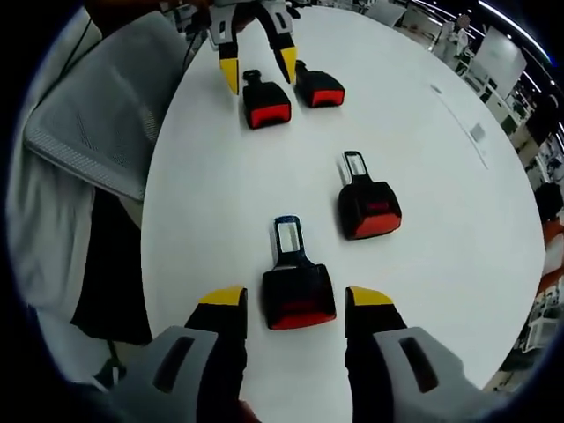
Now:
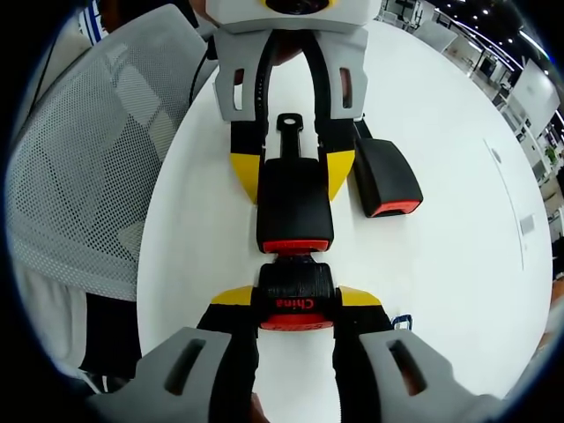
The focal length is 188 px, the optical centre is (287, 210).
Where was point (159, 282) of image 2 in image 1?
[166, 167]
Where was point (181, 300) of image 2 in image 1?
[184, 170]
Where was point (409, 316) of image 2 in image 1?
[358, 151]
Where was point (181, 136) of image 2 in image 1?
[178, 94]
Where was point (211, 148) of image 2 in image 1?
[202, 94]
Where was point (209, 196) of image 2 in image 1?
[204, 113]
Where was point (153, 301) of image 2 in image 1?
[160, 182]
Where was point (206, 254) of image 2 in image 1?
[205, 138]
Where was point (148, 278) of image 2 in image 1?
[157, 168]
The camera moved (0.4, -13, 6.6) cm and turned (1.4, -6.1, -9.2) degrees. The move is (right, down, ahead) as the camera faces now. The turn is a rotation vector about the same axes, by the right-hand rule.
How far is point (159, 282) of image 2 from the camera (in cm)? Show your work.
Match in image 1: (166, 167)
Lens distortion: too large to triangulate
Estimated depth ~ 12.9 cm
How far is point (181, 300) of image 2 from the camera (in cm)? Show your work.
Match in image 1: (184, 170)
Lens distortion: too large to triangulate
Estimated depth ~ 12.5 cm
